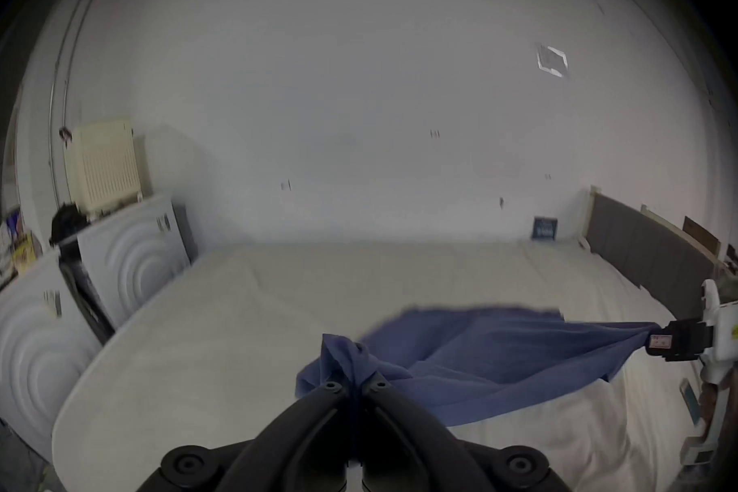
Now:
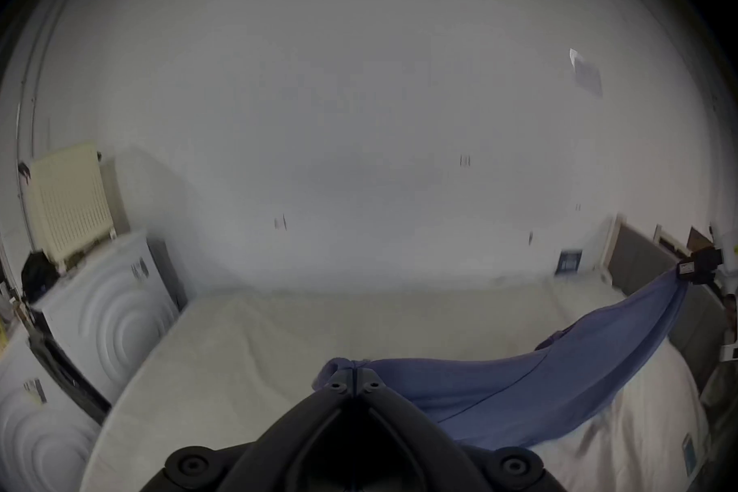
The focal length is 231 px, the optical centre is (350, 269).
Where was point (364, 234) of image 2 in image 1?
[355, 193]
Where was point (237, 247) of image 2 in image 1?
[246, 206]
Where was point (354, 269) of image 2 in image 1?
[346, 224]
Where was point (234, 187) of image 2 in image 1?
[249, 155]
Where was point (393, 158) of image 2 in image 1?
[379, 131]
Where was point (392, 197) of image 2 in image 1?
[378, 162]
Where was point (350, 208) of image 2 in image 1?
[344, 171]
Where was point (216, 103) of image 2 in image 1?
[237, 87]
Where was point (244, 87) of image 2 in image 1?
[261, 74]
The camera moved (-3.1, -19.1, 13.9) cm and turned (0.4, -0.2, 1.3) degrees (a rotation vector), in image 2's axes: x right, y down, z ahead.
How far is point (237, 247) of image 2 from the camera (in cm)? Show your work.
Match in image 1: (246, 206)
Lens distortion: too large to triangulate
Estimated depth ≈ 87.3 cm
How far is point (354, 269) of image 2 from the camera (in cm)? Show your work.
Match in image 1: (346, 224)
Lens distortion: small
Corrected for the turn = (346, 224) rotated by (-0.4, 0.2, -1.3) degrees = (346, 226)
Parallax in y = 226 − 269 = -43 px
Pixels from centre = 226 − 269 = -43 px
Depth = (focal length × move down − pixels from centre × move ahead) / parallax = (231 × (-19.1) − (-43) × 13.9) / (-43) = (-4412.1 − (-597.7)) / (-43) = -3814.4 / (-43) = 88.7 cm
